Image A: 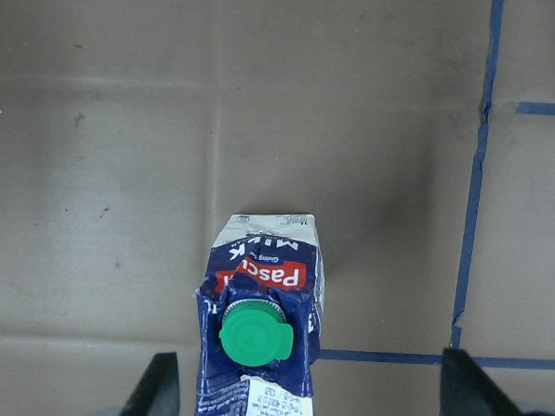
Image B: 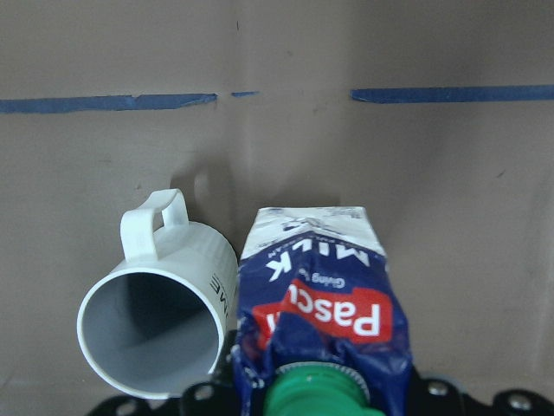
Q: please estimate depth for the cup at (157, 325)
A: 11.4 inches
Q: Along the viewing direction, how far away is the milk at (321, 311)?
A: 5.4 inches
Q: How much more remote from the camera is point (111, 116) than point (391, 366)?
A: 6.2 inches
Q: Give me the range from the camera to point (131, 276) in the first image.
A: 16.0 inches
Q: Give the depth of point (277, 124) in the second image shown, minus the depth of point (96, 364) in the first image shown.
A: -5.4 inches
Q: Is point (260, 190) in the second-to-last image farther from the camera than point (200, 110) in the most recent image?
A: yes
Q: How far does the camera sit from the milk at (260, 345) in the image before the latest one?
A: 8.4 inches
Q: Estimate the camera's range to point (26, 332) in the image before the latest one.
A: 16.4 inches
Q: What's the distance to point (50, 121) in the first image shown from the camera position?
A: 15.0 inches
